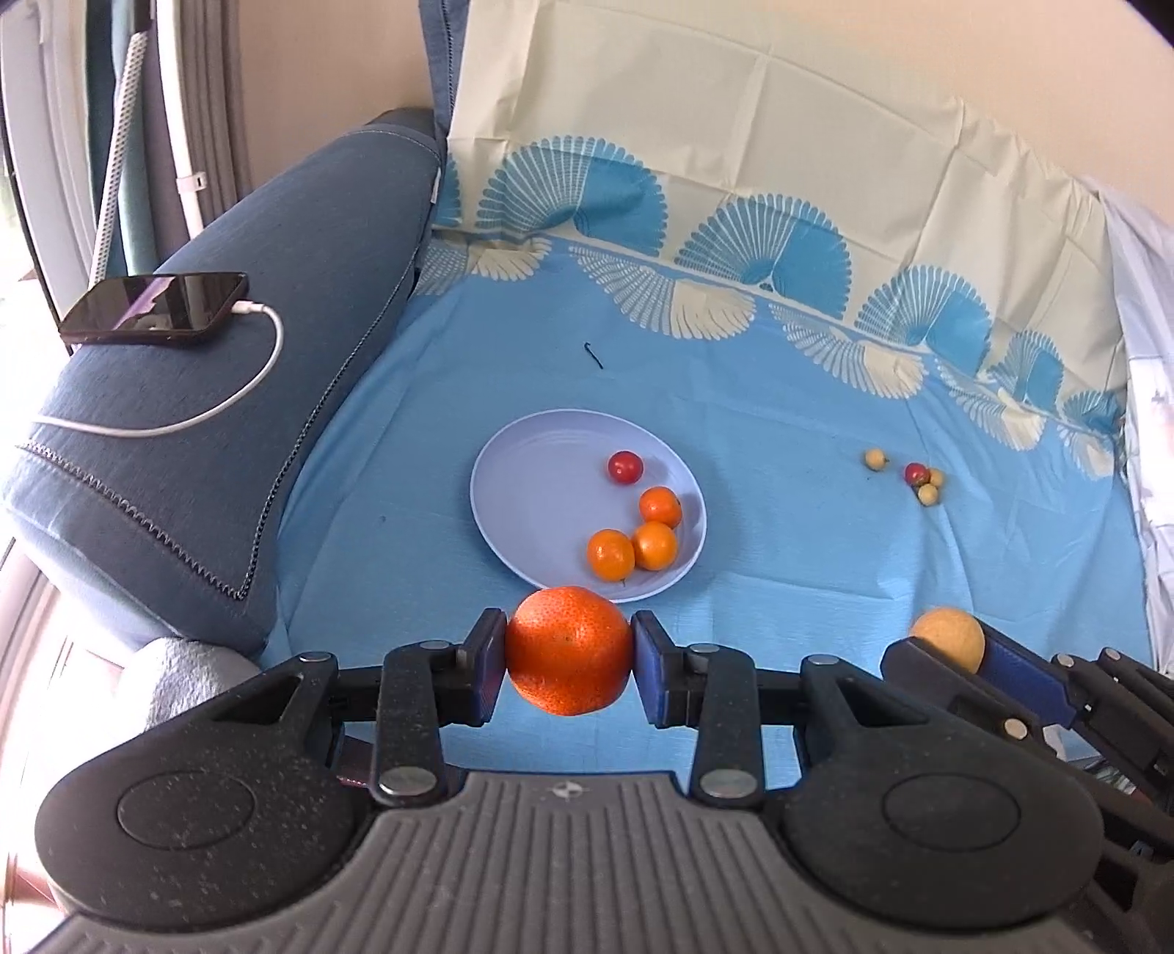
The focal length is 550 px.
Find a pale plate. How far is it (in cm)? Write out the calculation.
Position in the image: (528, 499)
Edges: (469, 481), (707, 526)
Span in pixels = √((707 - 469)² + (526 - 481)²) = 242 px
Actual span ≈ 19.7 cm
Distance = focal length · actual span / span in pixels = 550 · 19.7 / 242 = 44.8 cm
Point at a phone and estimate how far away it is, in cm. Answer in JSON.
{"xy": [154, 304], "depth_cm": 28.9}
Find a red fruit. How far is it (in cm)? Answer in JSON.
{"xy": [625, 466], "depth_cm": 46.7}
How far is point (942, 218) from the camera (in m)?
0.608
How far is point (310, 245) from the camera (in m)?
0.410
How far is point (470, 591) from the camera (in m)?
0.394
